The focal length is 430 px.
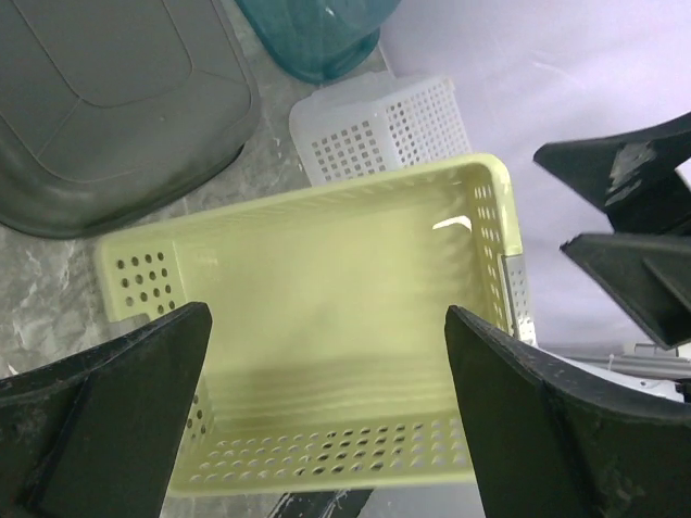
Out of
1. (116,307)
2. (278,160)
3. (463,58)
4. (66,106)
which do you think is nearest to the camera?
(66,106)

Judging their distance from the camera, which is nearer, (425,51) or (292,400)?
(292,400)

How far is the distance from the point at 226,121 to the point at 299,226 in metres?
0.120

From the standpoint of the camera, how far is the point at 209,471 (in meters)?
0.328

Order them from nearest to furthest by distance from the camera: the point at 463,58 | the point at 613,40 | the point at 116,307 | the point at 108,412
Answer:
the point at 108,412
the point at 116,307
the point at 613,40
the point at 463,58

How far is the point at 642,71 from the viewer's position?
0.540 m

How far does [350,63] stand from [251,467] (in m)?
0.512

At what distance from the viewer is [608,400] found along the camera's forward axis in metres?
0.068

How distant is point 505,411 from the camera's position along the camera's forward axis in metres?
0.093

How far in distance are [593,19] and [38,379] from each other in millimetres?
676

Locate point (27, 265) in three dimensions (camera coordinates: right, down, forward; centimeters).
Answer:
(-23.2, 0.5, 30.6)

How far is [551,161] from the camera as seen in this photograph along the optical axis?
28.7 centimetres

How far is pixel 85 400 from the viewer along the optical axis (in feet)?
0.253

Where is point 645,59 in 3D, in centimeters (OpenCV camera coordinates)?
(37.7, -25.1, 53.2)

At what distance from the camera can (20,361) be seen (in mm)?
298

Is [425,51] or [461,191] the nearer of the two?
[461,191]

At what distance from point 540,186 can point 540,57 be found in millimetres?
197

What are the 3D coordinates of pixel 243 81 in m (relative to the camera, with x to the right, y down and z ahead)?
(-0.093, -0.161, 0.386)

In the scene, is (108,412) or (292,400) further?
(292,400)

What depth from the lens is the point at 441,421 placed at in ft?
1.032

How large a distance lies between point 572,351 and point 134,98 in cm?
85.7

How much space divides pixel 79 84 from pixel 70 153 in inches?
1.97

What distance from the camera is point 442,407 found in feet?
1.072
